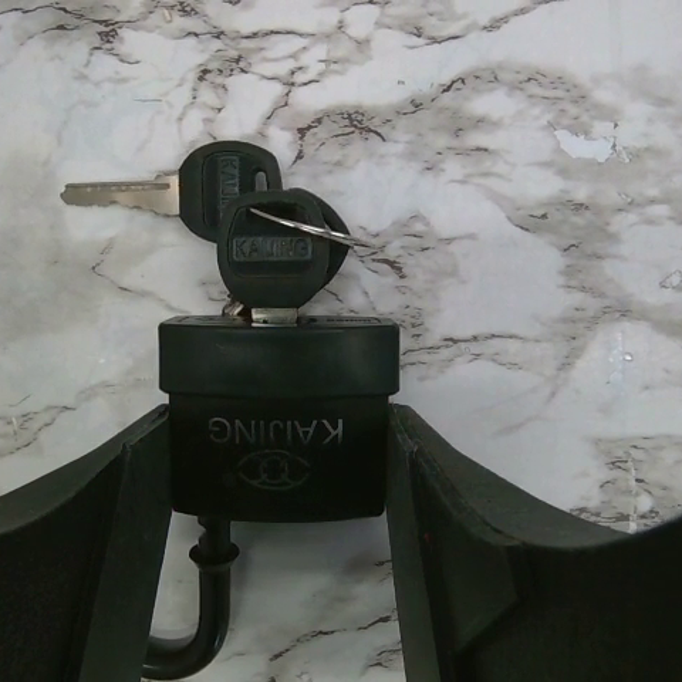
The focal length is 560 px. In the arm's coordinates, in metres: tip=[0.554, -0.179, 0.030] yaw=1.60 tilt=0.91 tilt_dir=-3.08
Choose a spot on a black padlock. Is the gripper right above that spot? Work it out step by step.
Black padlock: pixel (279, 419)
Where the gripper would land: (280, 417)
Offset right in the image ≈ 0.002 m
Offset up in the image ≈ 0.001 m
Image right, in the arm's axes = (cos(yaw), sin(yaw)) = (cos(1.60), sin(1.60)) = (-0.029, 1.000)
Image up, in the arm's axes = (-sin(yaw), cos(yaw)) = (-1.000, -0.029)
Move = offset right * image right + offset up * image up = 0.002 * (-0.029, 1.000) + 0.001 * (-1.000, -0.029) = (-0.001, 0.002) m
Target = tip + move = (0.554, -0.179) + (-0.001, 0.002) = (0.553, -0.177) m
Length of the move = sqrt((-0.001)^2 + 0.002^2) = 0.002 m
Lined up (within 0.02 m)? 0.002 < 0.02, so yes
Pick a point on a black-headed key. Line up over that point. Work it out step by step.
Black-headed key: pixel (282, 252)
Where the gripper would land: (280, 417)
Offset right in the image ≈ 0.002 m
Offset up in the image ≈ 0.040 m
Image right, in the arm's axes = (cos(yaw), sin(yaw)) = (cos(1.60), sin(1.60)) = (-0.029, 1.000)
Image up, in the arm's axes = (-sin(yaw), cos(yaw)) = (-1.000, -0.029)
Move = offset right * image right + offset up * image up = 0.002 * (-0.029, 1.000) + 0.040 * (-1.000, -0.029) = (-0.040, 0.001) m
Target = tip + move = (0.554, -0.179) + (-0.040, 0.001) = (0.514, -0.178) m
Length of the move = sqrt((-0.040)^2 + 0.001^2) = 0.040 m
Lined up to begin with (within 0.02 m)? 0.040 >= 0.02, so no
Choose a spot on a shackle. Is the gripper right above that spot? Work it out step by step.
Shackle: pixel (215, 604)
Where the gripper would land: (280, 417)
Offset right in the image ≈ -0.017 m
Offset up in the image ≈ -0.050 m
Image right, in the arm's axes = (cos(yaw), sin(yaw)) = (cos(1.60), sin(1.60)) = (-0.029, 1.000)
Image up, in the arm's axes = (-sin(yaw), cos(yaw)) = (-1.000, -0.029)
Move = offset right * image right + offset up * image up = -0.017 * (-0.029, 1.000) + (-0.050) * (-1.000, -0.029) = (0.050, -0.016) m
Target = tip + move = (0.554, -0.179) + (0.050, -0.016) = (0.604, -0.195) m
Length of the move = sqrt(0.050^2 + (-0.016)^2) = 0.052 m
Lined up (within 0.02 m)? 0.052 >= 0.02, so no
